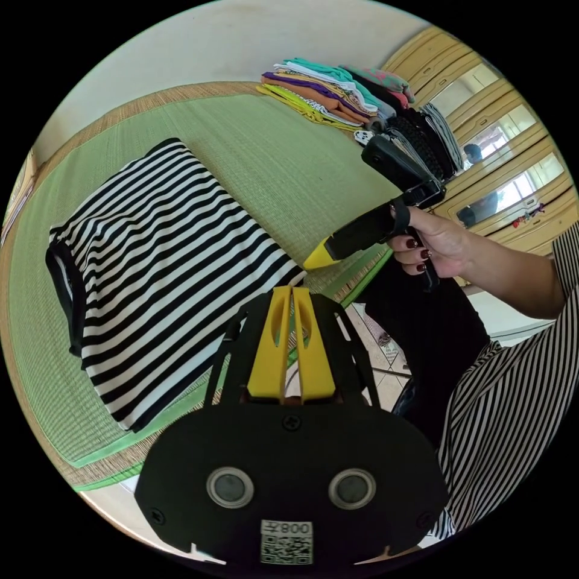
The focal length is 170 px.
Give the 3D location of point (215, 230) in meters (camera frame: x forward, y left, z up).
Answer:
(0.211, 0.104, 0.088)

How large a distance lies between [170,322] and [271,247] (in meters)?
0.158

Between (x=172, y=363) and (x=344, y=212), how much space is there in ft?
1.288

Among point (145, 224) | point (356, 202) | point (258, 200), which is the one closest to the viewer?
point (145, 224)

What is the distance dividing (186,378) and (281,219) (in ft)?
0.866

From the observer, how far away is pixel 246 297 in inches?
8.02

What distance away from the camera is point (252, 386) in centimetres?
6.4

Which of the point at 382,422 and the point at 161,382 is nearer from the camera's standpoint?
the point at 382,422

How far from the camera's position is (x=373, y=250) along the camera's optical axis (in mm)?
315

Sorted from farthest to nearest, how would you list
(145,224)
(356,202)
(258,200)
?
(356,202) → (258,200) → (145,224)

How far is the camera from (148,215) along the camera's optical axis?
7.05 inches

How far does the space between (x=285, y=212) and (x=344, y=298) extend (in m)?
0.174

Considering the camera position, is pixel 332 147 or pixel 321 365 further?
pixel 332 147

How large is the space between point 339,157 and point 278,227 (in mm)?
383

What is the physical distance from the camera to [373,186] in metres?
0.419

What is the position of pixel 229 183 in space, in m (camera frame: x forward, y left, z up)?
(0.247, 0.107, 0.195)

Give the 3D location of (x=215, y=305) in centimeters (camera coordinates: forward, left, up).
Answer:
(19.0, 8.9, -1.2)

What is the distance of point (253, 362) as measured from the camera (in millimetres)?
73

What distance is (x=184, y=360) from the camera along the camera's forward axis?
0.160 metres

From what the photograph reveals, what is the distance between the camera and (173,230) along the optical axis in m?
0.190

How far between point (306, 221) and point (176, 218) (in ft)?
0.693

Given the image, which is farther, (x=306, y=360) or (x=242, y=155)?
(x=242, y=155)

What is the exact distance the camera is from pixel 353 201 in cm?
35.1
